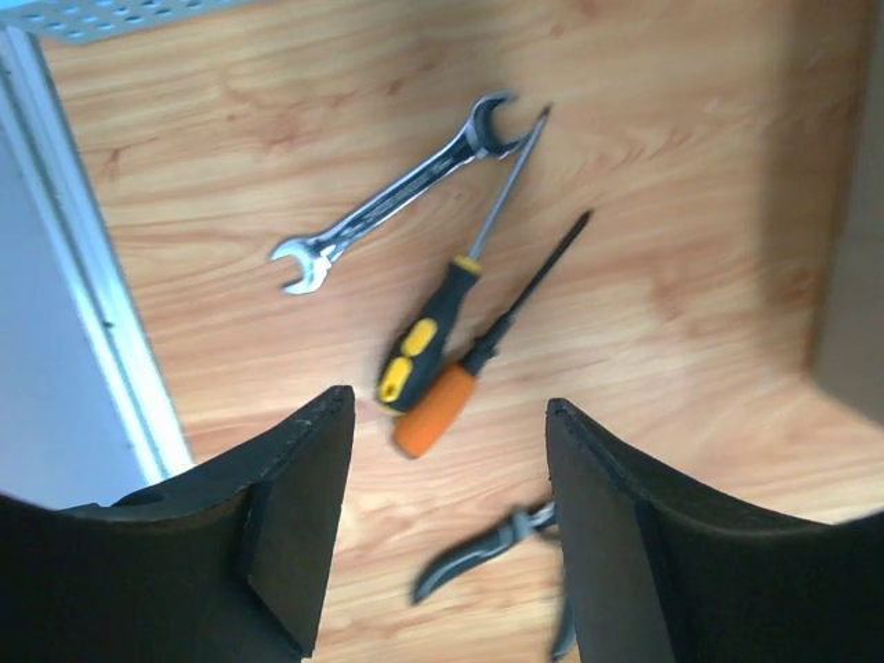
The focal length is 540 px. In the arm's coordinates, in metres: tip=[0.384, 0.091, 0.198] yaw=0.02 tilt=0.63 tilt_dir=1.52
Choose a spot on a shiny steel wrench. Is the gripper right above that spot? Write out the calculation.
Shiny steel wrench: pixel (477, 141)
Where the gripper would land: (437, 297)
Gap right in the image ≈ 0.021 m
Gap up in the image ≈ 0.089 m
Image right, in the arm's axes = (cos(yaw), sin(yaw)) = (cos(0.02), sin(0.02)) = (1.000, 0.020)
Image up, in the arm's axes = (-sin(yaw), cos(yaw)) = (-0.020, 1.000)
Move = gap right × image right + gap up × image up = 0.021 × (1.000, 0.020) + 0.089 × (-0.020, 1.000) = (0.019, 0.089) m
New position = tip + move = (0.384, 0.091) + (0.019, 0.089) = (0.403, 0.180) m
Distance to move = √(0.019² + 0.089²) = 0.091 m
Lined up (within 0.02 m)? 0.091 ≥ 0.02, so no
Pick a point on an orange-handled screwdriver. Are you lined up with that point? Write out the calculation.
Orange-handled screwdriver: pixel (424, 424)
Where the gripper would land: (437, 297)
Gap right in the image ≈ -0.008 m
Gap up in the image ≈ -0.076 m
Image right, in the arm's axes = (cos(yaw), sin(yaw)) = (cos(0.02), sin(0.02)) = (1.000, 0.020)
Image up, in the arm's axes = (-sin(yaw), cos(yaw)) = (-0.020, 1.000)
Move = gap right × image right + gap up × image up = -0.008 × (1.000, 0.020) + (-0.076) × (-0.020, 1.000) = (-0.006, -0.076) m
New position = tip + move = (0.384, 0.091) + (-0.006, -0.076) = (0.378, 0.015) m
Distance to move = √((-0.006)² + (-0.076)²) = 0.076 m
Lined up (within 0.02 m)? 0.076 ≥ 0.02, so no
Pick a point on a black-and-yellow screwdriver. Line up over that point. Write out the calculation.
Black-and-yellow screwdriver: pixel (412, 365)
Where the gripper would land: (437, 297)
Gap right in the image ≈ -0.015 m
Gap up in the image ≈ -0.038 m
Image right, in the arm's axes = (cos(yaw), sin(yaw)) = (cos(0.02), sin(0.02)) = (1.000, 0.020)
Image up, in the arm's axes = (-sin(yaw), cos(yaw)) = (-0.020, 1.000)
Move = gap right × image right + gap up × image up = -0.015 × (1.000, 0.020) + (-0.038) × (-0.020, 1.000) = (-0.014, -0.038) m
New position = tip + move = (0.384, 0.091) + (-0.014, -0.038) = (0.370, 0.053) m
Distance to move = √((-0.014)² + (-0.038)²) = 0.040 m
Lined up already (within 0.02 m)? 0.040 ≥ 0.02, so no
